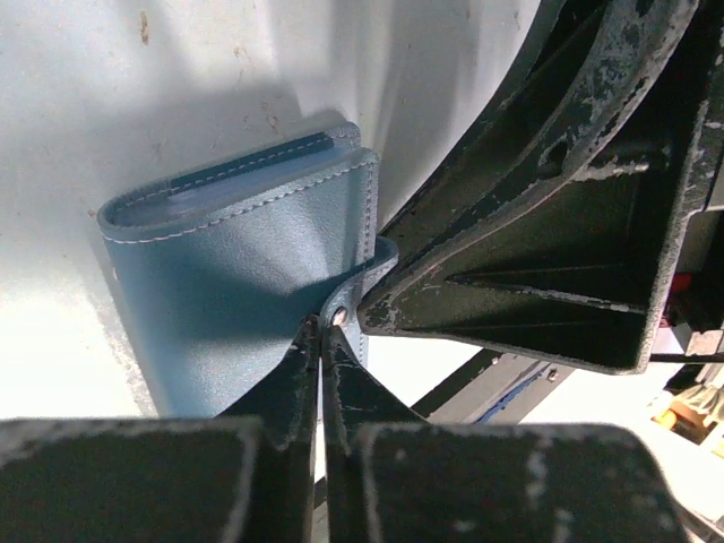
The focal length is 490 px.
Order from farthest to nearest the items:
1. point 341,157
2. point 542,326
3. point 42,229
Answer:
point 542,326
point 341,157
point 42,229

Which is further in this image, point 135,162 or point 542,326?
point 542,326

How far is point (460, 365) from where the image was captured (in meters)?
0.29

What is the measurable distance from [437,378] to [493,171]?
0.513ft

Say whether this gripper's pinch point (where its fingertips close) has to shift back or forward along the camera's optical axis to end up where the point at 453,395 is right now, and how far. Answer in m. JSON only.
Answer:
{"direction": "forward", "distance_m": 0.153}

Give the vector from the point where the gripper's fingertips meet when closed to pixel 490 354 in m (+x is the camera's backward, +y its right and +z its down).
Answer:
(-0.160, 0.092, 0.032)

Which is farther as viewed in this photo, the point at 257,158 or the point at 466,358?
the point at 466,358

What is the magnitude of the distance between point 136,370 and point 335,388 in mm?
77

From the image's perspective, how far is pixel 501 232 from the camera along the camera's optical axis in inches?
5.06

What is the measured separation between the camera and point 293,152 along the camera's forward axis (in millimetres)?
132

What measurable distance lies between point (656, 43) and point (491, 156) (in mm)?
64

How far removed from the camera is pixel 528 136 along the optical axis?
0.14 meters

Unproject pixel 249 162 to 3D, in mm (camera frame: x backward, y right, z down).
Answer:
(-126, -30, -29)

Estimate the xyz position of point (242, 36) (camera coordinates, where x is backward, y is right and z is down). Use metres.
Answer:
(-0.111, -0.028, -0.055)

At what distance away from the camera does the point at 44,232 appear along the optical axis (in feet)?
0.34

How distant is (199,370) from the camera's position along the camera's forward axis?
0.418ft

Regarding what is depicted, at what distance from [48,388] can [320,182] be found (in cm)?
9.0

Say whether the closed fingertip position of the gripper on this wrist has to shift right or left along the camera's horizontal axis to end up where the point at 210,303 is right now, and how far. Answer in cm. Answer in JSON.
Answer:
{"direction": "left", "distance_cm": 2.5}

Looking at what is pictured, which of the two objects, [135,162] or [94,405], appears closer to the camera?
[135,162]

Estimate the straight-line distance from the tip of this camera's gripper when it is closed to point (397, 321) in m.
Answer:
0.02

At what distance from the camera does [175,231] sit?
0.10 m

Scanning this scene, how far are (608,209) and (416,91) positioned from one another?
0.07 m

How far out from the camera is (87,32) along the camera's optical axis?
91 mm

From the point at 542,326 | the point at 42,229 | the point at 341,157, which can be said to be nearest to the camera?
the point at 42,229

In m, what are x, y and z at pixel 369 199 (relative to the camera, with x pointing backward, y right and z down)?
(-0.137, 0.002, -0.020)

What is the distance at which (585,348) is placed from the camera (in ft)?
0.46

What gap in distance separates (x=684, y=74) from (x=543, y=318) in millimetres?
74
